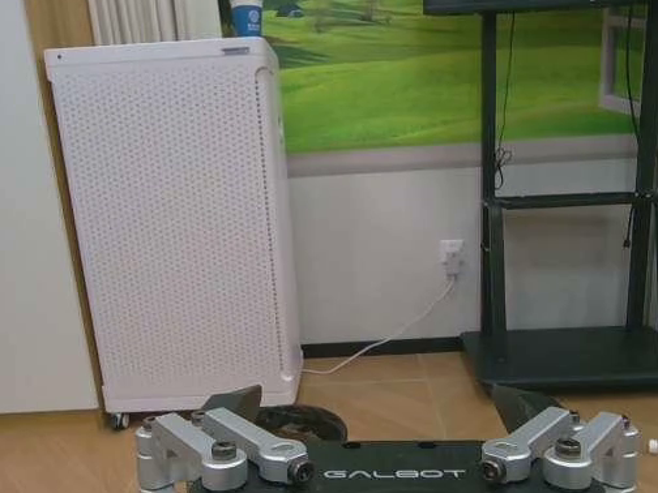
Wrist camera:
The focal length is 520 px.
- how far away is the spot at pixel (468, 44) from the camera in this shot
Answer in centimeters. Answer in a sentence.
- The camera is separated from the spot at pixel (468, 44) by 171 cm.
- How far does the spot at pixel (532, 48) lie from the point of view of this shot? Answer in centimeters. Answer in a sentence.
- The range from the camera to the spot at pixel (532, 48) is 170 cm.
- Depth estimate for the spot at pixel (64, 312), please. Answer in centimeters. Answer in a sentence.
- Seen from the camera, the spot at pixel (64, 312) lies at a depth of 144 cm.
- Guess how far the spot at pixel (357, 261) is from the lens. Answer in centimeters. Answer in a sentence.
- The camera sees the spot at pixel (357, 261) at a depth of 187 cm.
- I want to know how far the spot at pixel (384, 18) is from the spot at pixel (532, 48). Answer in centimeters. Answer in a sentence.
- The actual distance between the spot at pixel (384, 18) and the spot at pixel (532, 48) is close to 50 cm.
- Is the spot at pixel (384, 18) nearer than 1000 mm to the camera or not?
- No
